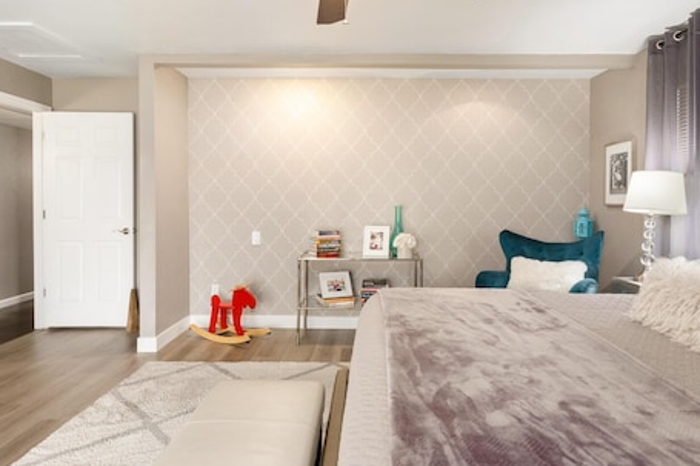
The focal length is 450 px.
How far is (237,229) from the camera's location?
418 cm

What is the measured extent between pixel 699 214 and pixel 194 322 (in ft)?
12.9

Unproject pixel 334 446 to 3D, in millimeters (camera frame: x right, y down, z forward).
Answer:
(-43, 587, 1309)

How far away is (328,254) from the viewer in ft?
12.9

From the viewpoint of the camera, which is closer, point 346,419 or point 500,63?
point 346,419

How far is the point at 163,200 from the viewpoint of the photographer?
369 cm

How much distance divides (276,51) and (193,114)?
3.76ft

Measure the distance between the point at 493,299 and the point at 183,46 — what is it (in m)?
2.86

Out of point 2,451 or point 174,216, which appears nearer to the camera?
point 2,451

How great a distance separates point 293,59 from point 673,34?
2610 mm

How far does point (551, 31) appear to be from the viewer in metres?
2.99

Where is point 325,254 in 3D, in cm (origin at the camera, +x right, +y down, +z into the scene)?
(-21, 17, 394)

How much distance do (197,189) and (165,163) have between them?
0.51 meters

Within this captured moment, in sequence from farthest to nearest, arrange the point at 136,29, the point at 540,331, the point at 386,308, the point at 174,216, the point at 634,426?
the point at 174,216
the point at 136,29
the point at 386,308
the point at 540,331
the point at 634,426

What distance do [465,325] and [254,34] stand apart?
2.49 m

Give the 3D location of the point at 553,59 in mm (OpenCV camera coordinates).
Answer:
(1593, -1371, 3481)

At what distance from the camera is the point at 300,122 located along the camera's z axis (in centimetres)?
405

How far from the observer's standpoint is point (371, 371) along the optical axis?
1.27 meters

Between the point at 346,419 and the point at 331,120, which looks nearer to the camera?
the point at 346,419

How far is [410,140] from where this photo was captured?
4065 mm

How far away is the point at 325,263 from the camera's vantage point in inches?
166

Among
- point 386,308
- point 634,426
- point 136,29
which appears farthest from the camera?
point 136,29

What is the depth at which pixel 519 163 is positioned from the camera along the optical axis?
13.3 feet
